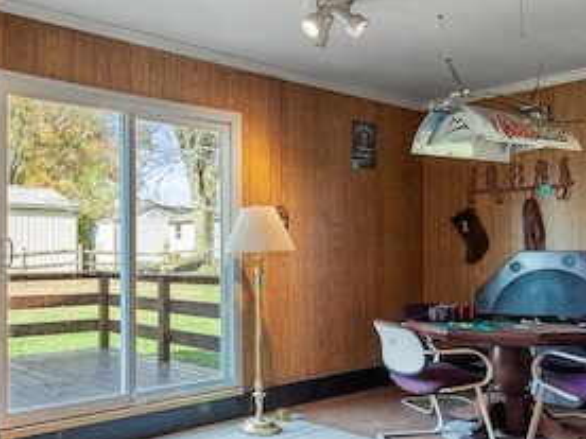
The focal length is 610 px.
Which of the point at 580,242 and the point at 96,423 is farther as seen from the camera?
the point at 580,242

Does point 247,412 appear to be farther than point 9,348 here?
Yes

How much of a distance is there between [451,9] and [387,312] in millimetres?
2873

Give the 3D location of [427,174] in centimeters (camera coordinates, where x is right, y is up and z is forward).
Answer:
(130, 41, 635)

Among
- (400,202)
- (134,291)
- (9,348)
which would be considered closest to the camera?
(9,348)

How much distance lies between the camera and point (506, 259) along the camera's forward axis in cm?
570

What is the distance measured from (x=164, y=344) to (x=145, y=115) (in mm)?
1682

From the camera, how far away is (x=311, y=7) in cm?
375

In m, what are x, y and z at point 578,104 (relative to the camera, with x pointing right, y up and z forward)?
(2.28, 0.90, 5.42)

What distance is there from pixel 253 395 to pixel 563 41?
132 inches

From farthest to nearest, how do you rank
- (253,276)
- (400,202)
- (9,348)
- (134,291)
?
1. (400,202)
2. (253,276)
3. (134,291)
4. (9,348)

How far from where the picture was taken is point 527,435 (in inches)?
156

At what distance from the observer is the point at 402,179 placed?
617 cm

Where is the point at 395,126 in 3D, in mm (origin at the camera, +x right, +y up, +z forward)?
(946, 870, 6144)

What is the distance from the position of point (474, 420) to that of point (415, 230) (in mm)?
2247

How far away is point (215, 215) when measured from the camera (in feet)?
15.0

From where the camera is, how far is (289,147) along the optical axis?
200 inches

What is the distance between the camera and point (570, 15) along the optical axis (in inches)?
165

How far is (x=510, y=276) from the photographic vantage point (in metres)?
5.64

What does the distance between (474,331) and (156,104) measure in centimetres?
254

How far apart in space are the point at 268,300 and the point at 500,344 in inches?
67.5

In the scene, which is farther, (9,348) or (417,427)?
(417,427)

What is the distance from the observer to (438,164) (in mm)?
6268
